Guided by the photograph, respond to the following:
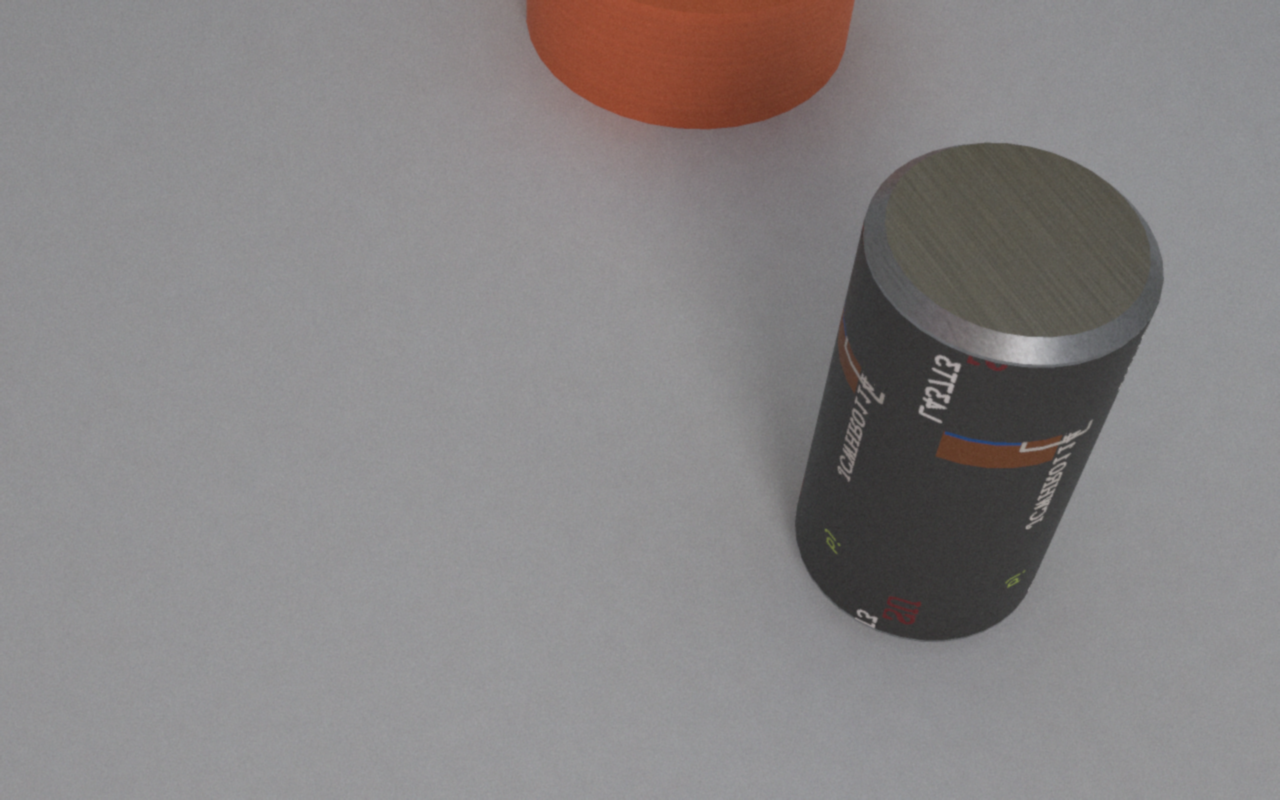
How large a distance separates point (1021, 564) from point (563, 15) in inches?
9.44

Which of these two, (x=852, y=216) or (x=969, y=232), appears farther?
(x=852, y=216)

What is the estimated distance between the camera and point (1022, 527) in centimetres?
40.9

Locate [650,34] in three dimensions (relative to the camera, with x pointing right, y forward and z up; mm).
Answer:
(3, 537, 114)

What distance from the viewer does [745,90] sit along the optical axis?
1.825ft

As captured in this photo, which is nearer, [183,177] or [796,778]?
[796,778]

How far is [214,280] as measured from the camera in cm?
51.3

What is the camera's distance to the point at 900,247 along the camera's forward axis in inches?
14.56

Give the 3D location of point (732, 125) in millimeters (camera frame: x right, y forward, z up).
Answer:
(30, 567, 90)

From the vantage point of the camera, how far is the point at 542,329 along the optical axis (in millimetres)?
509

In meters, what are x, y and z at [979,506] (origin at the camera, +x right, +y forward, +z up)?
(0.078, 0.398, -0.025)

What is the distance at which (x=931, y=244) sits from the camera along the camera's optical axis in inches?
14.60

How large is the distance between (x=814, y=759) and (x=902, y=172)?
148mm

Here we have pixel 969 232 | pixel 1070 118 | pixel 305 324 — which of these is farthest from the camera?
pixel 1070 118

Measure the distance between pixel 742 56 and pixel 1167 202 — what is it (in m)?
0.146

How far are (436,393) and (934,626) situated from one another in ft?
0.509

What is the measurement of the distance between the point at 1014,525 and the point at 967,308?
71 mm

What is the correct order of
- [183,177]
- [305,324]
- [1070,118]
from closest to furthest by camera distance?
[305,324] → [183,177] → [1070,118]

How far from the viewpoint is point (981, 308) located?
1.182ft

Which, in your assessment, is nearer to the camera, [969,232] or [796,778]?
[969,232]

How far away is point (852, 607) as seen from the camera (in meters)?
0.446

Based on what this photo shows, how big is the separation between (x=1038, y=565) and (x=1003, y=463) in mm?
68

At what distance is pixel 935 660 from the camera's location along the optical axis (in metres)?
0.448
